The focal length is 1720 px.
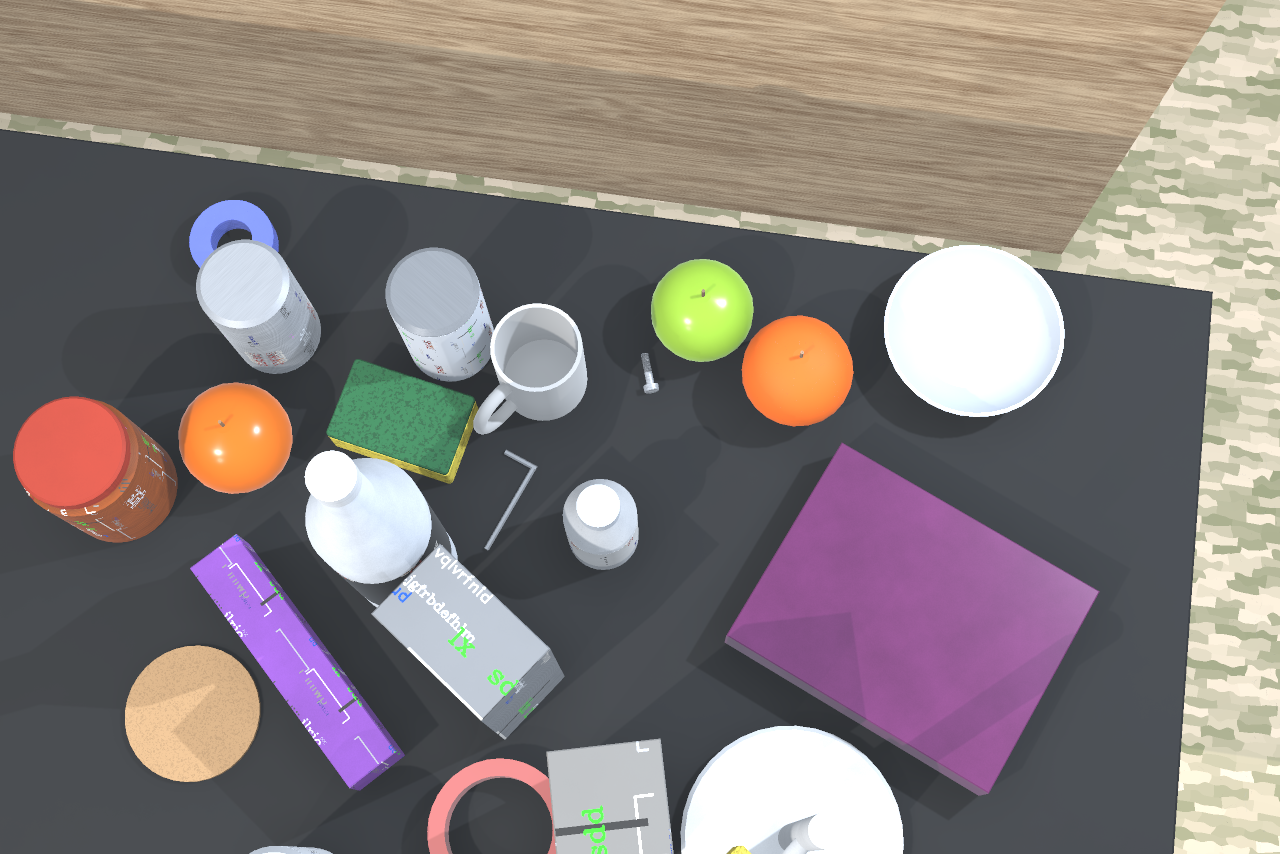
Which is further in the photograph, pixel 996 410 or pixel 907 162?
pixel 907 162

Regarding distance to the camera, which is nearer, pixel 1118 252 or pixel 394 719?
pixel 394 719

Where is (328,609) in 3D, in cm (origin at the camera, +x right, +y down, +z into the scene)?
(-23.0, 13.5, 126.8)

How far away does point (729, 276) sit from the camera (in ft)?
4.140

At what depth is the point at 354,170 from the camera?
208.1cm

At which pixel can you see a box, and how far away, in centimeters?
(912, 619), 121.9 centimeters

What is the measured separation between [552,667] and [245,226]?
1.433 ft

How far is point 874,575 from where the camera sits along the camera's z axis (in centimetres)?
122.8

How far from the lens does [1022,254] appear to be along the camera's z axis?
2.043 m

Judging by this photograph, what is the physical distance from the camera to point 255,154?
2.088 m

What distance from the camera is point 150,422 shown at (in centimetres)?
130.5

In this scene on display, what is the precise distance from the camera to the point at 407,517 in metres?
1.076

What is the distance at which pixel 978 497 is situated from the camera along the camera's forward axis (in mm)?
1282

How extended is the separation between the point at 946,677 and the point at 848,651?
71 mm

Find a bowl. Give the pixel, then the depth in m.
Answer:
(974, 330), 1.310 m

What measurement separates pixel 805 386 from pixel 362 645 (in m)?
0.375

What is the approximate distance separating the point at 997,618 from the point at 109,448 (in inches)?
24.78

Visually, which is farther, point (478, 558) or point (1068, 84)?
point (1068, 84)

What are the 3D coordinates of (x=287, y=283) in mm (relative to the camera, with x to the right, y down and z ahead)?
(-247, -101, 1205)
